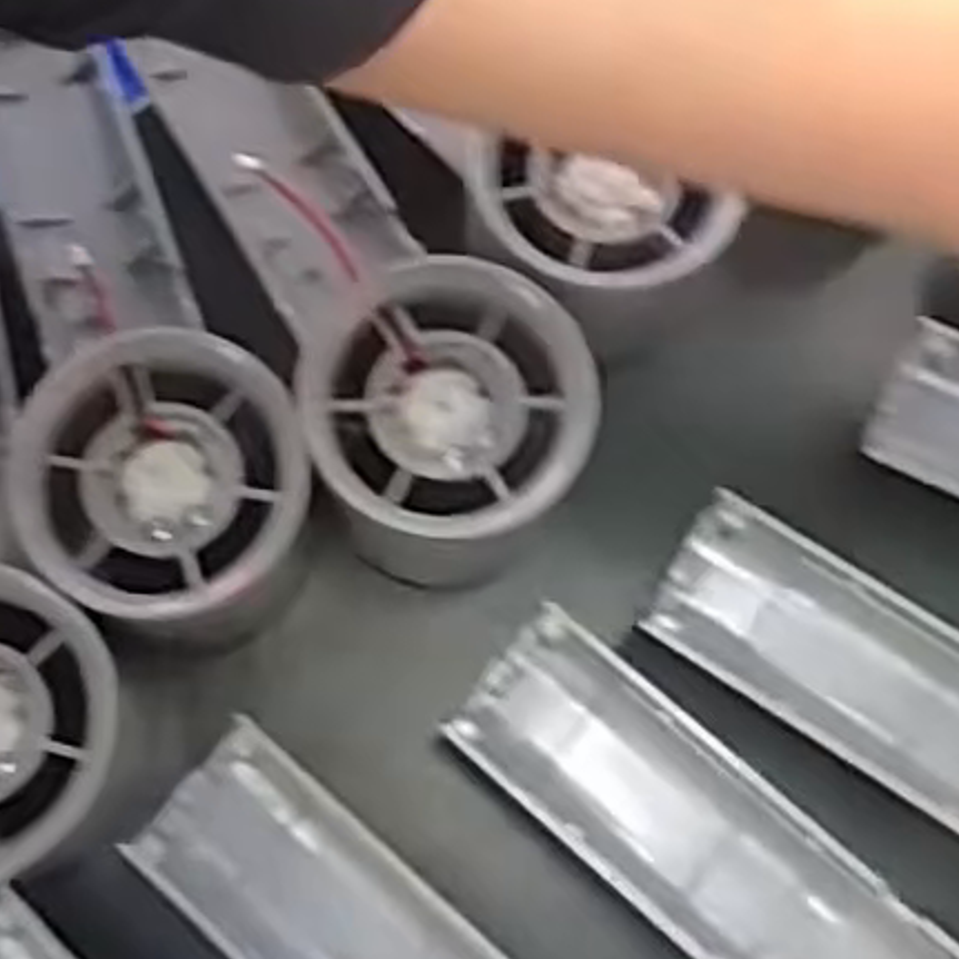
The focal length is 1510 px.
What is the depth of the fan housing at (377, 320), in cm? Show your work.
Endpoints: (198, 58), (439, 590)
Actual span ≈ 12.7 cm
Apparent span = sqrt((439 - 198)^2 + (590 - 58)^2) = 584 px
Distance from the camera = focal length * actual span / apparent span = 1510 * 12.7 / 584 = 32.8 cm
